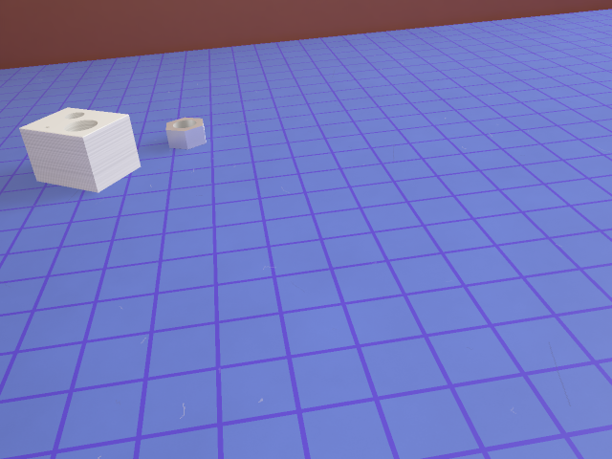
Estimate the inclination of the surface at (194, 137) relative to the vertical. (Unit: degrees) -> 0
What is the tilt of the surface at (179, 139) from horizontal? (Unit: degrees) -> 90
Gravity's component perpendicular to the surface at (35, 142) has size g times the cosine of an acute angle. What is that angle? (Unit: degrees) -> 90
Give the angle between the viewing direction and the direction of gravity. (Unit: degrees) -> 59
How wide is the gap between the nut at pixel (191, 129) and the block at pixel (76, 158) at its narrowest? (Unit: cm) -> 4.8
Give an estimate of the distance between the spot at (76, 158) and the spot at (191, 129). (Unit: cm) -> 12.4
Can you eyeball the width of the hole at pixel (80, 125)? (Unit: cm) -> 3.0
